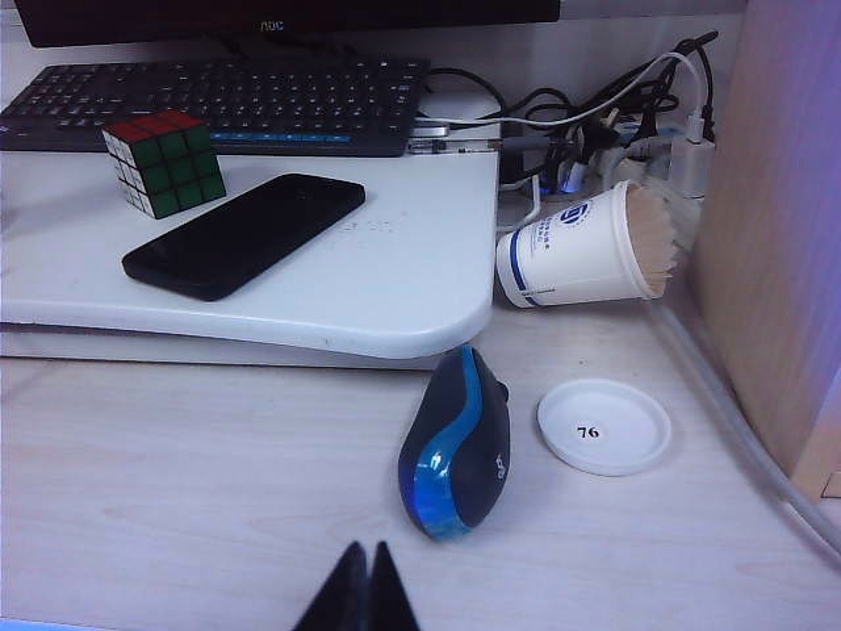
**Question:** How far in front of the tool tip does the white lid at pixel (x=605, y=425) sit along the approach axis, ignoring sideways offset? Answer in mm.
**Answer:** Roughly 187 mm

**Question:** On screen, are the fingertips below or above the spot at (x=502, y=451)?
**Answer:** Below

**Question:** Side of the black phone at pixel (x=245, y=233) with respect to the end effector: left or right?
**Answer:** Left

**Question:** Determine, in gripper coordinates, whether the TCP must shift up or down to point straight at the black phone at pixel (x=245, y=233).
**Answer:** Down

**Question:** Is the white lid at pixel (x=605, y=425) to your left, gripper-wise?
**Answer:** Nope

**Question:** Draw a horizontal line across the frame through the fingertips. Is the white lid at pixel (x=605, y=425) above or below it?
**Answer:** Above

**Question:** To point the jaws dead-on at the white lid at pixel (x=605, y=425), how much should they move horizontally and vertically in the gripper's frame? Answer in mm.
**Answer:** Right by 102 mm, then down by 141 mm

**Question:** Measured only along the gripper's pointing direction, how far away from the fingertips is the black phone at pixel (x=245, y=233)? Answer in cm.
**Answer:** Roughly 29.8 cm

